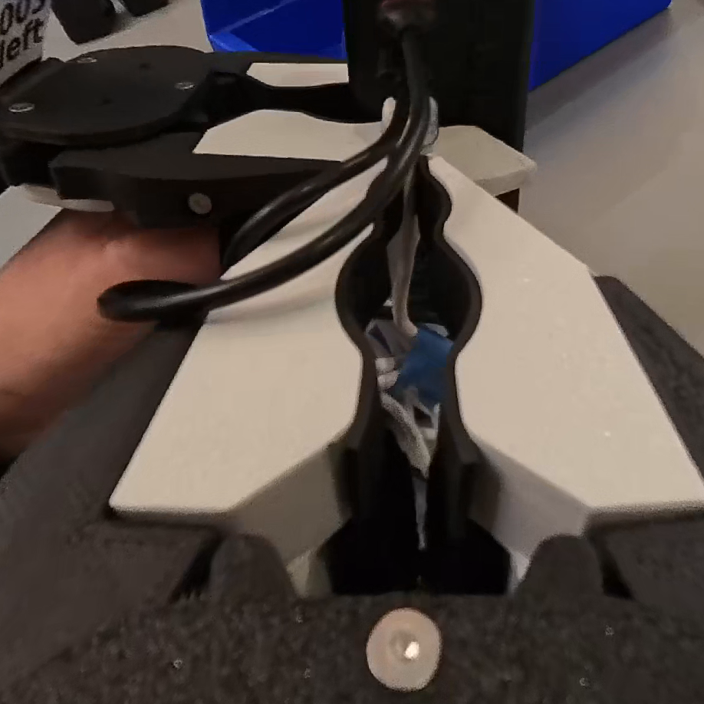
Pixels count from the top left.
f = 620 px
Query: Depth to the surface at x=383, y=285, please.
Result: 110 mm
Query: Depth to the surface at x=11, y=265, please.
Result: 196 mm
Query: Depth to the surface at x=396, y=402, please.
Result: 223 mm
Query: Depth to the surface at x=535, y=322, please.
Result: 85 mm
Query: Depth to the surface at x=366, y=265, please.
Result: 100 mm
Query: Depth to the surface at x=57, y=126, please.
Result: 157 mm
